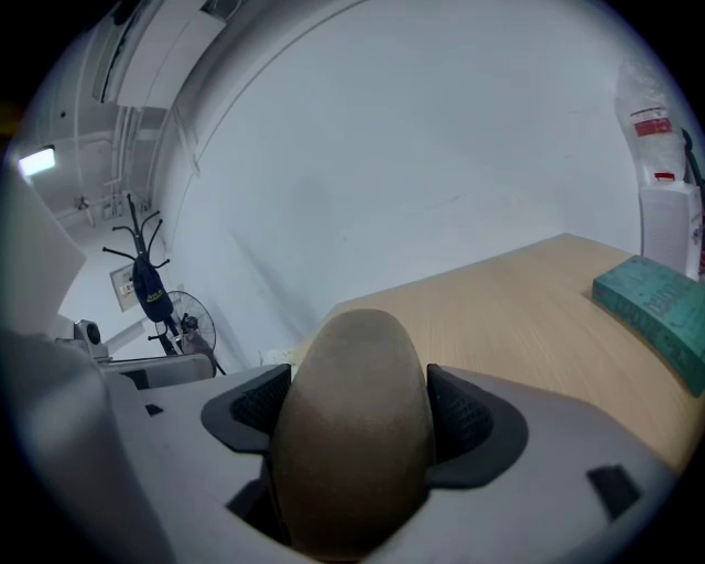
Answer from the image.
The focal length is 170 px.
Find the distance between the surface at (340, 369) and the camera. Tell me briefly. Around 9.0 cm.
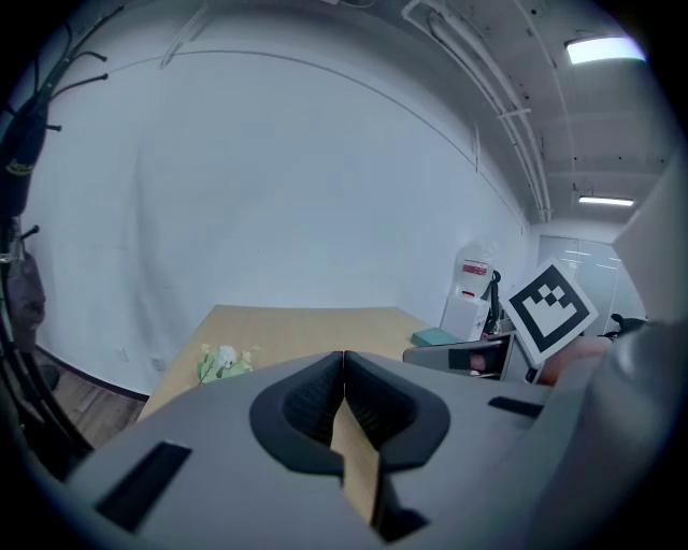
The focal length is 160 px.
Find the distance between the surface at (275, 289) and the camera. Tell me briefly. Around 75.5 cm.
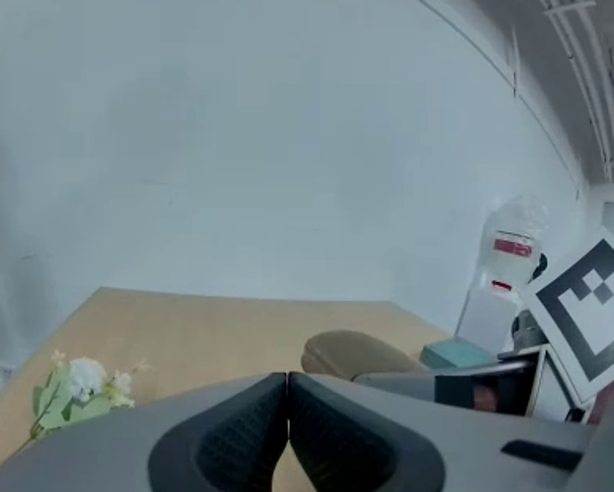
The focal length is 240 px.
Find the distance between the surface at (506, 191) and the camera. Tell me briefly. Around 129.6 cm.
